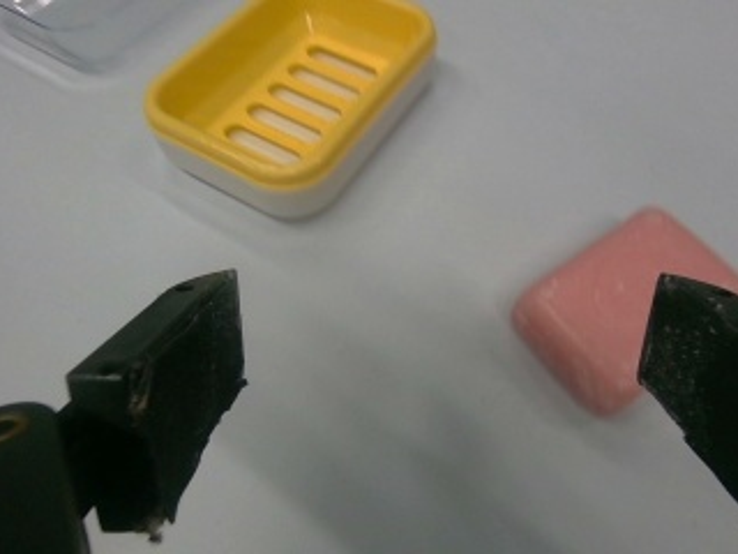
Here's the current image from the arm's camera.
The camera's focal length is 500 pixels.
**Depth of the spot at pixel (605,296) from the viewer?**
Roughly 176 mm.

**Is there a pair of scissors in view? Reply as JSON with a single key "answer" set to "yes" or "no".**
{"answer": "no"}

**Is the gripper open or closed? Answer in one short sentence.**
The gripper is open.

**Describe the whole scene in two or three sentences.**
A yellow and white soap dish with slots in its base sits on a pale, plain surface, with a pink rounded block that looks like a bar of soap to its right. Part of a clear, transparent object shows in the top left corner. Two dark gripper fingers reach in from the left and right sides, spread apart.

